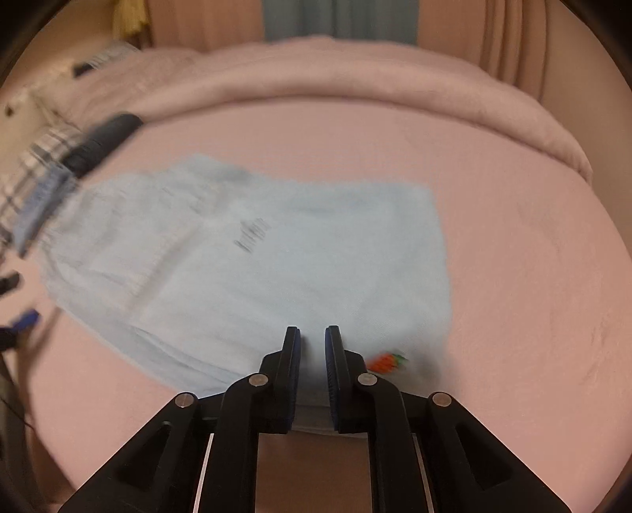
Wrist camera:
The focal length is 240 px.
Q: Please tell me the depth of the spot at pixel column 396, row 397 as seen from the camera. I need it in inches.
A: approximately 2.9 in
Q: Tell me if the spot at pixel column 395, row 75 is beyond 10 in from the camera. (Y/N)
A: Y
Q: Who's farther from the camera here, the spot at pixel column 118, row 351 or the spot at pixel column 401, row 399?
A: the spot at pixel column 118, row 351
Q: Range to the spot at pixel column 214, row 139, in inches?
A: approximately 14.4 in
